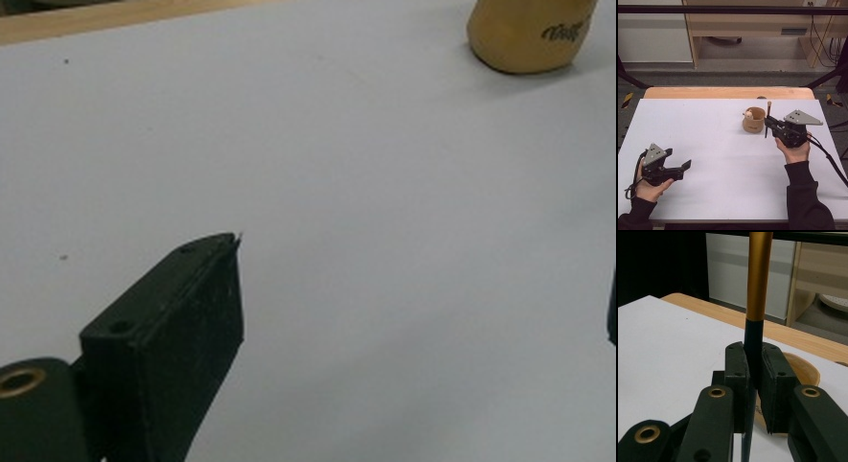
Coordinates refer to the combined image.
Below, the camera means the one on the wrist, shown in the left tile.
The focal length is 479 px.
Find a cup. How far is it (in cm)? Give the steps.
Location: (533, 21)
Edges: (469, 21), (590, 21)
Size in the image = 590 - 469 = 121 px
Real size ≈ 8.2 cm
Depth = focal length · real size / size in the image = 479 · 8.2 / 121 = 32.5 cm
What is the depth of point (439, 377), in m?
0.181
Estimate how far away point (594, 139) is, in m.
0.296
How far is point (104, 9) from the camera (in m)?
0.405
